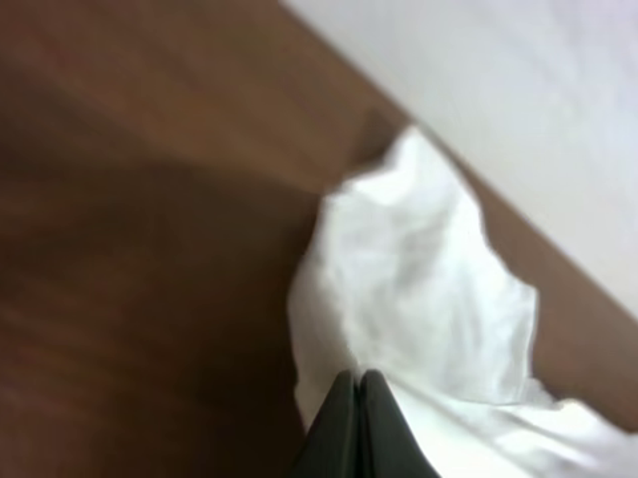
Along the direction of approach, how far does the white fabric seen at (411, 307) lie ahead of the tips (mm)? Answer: 128 millimetres along the approach axis.
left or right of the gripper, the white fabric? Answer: I'd say right.
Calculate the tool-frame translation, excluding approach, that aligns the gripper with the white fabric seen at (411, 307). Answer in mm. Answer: Go 26 millimetres right and 67 millimetres down.
